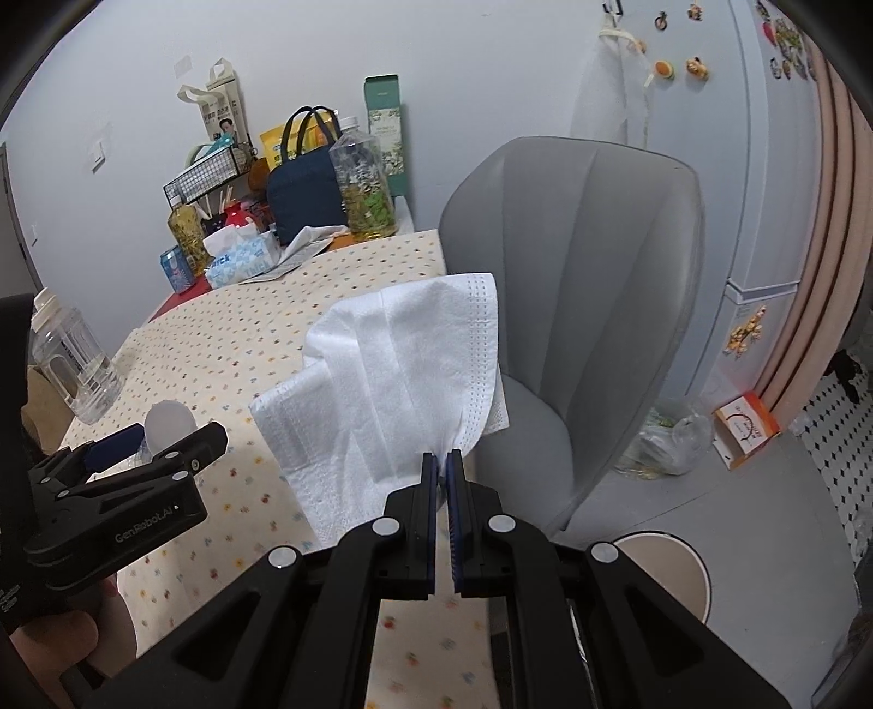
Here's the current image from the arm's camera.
Reading the image from its top edge downward, does the bottle at 356,156 come after the white tissue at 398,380?
no
First claim: the white tissue is nearer the camera than the bottle at 356,156. Second claim: the bottle at 356,156 is nearer the camera than the white tissue. Which is true, the first claim or the second claim?
the first claim
